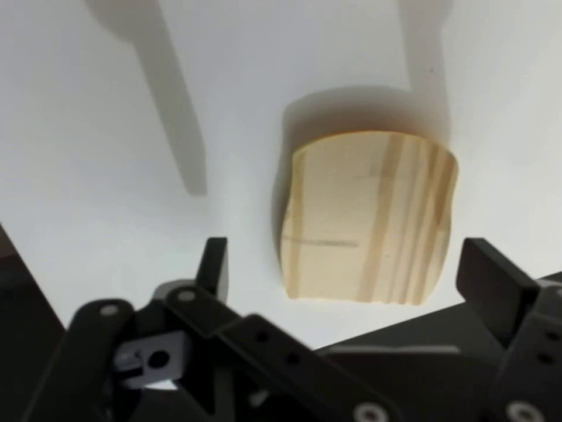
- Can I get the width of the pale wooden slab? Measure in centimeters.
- around 6.5 centimeters
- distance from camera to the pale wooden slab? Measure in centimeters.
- around 16.8 centimeters
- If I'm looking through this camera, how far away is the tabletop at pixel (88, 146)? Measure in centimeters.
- around 15.7 centimeters
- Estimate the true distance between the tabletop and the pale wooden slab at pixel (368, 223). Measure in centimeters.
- around 10.9 centimeters
